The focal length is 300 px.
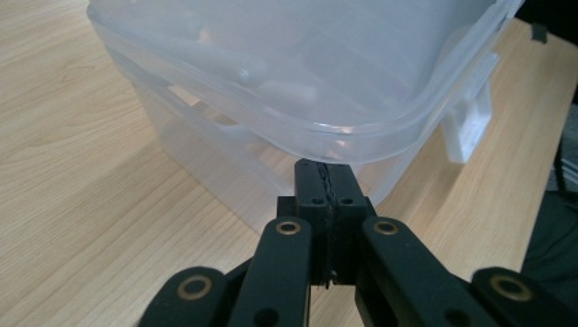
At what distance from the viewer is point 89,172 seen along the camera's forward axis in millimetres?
230

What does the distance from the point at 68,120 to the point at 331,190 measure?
10.44 inches

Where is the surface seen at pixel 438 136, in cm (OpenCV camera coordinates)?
(15.3, -2.6, 29.9)

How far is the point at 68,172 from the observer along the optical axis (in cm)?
22.8

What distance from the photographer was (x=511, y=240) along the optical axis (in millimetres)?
242

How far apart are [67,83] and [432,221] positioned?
35.1cm

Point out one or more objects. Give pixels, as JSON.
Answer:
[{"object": "box lid", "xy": [327, 126]}]

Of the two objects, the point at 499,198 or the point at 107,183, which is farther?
the point at 499,198

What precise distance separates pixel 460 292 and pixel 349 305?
0.165 metres

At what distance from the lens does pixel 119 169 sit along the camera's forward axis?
0.771 ft

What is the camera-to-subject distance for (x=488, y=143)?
30.1cm

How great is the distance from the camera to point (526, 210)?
260mm

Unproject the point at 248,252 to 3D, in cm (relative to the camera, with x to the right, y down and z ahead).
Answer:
(-2.8, 6.5, 21.2)

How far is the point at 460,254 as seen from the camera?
0.754 ft

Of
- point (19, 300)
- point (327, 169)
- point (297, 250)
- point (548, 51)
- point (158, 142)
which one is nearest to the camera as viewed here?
point (297, 250)

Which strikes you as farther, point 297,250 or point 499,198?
point 499,198

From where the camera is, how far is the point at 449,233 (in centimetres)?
23.9

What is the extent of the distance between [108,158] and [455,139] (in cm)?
27.2
